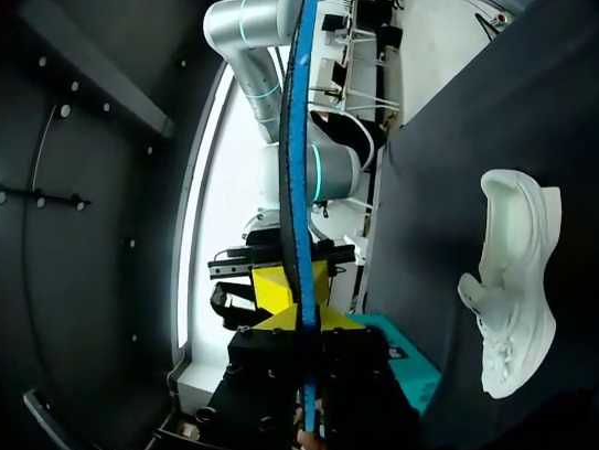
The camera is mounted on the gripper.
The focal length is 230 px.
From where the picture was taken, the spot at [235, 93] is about 315 centimetres away.
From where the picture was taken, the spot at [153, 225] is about 277 centimetres away.
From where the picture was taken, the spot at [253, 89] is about 48 centimetres away.
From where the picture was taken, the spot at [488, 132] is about 30 centimetres away.
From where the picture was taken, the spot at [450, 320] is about 35 centimetres away.
